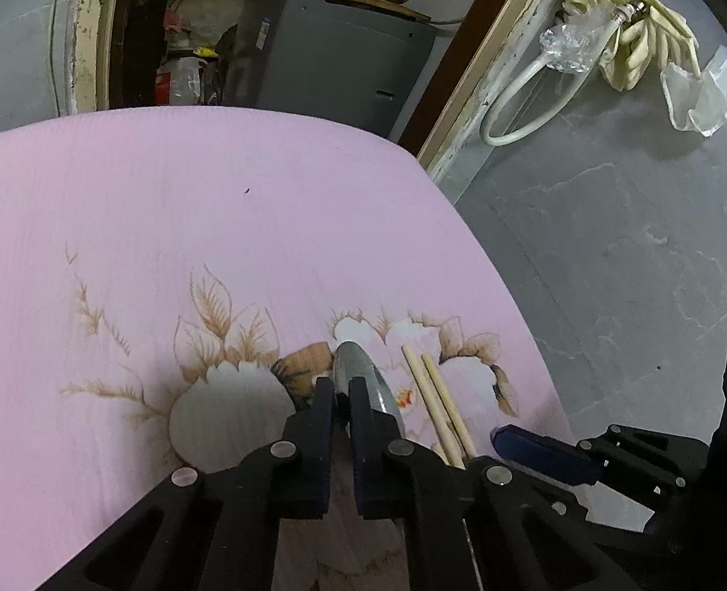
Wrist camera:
Q1. Can you tell how far the surface at 456,479 is from the camera?
A1. ~0.070 meters

Q2. What's the depth of the surface at 393,87 in this frame?
A2. ~0.858 meters

Q3. Nearer to camera: the surface at 542,176, or the surface at 242,378?
A3. the surface at 242,378

